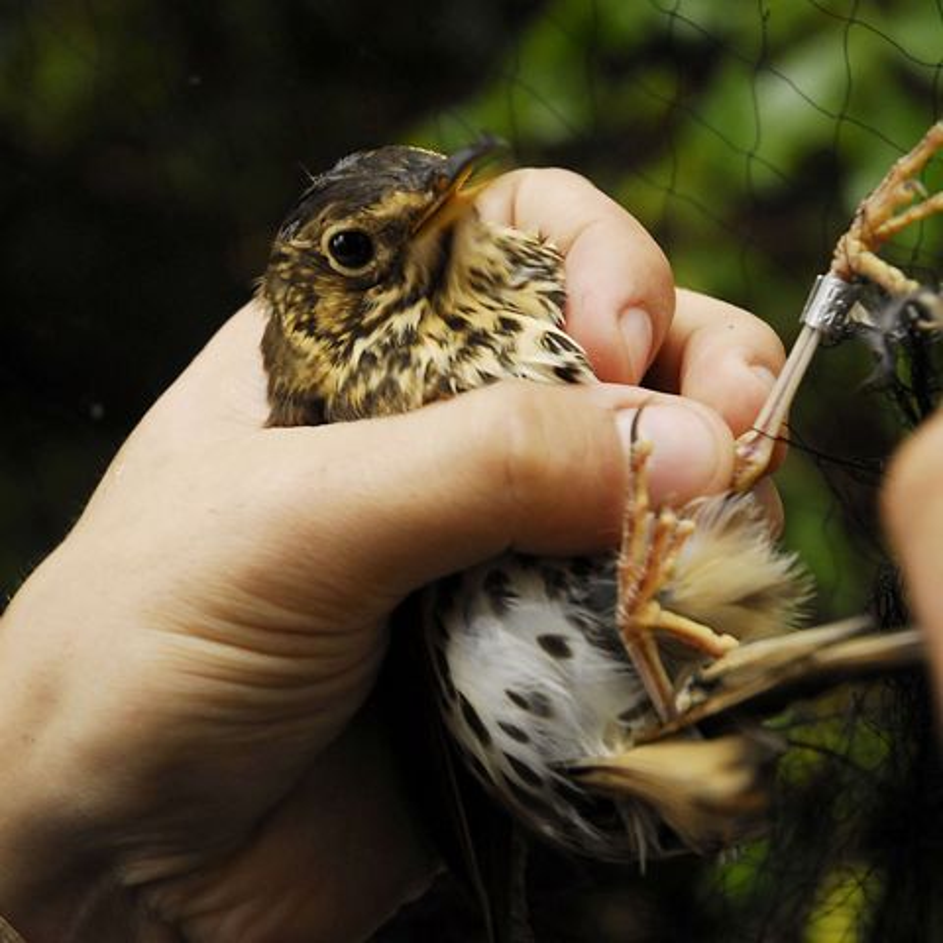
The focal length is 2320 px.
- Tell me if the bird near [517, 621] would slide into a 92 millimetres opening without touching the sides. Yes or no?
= Yes.
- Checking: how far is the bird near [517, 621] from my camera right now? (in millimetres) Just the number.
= 326
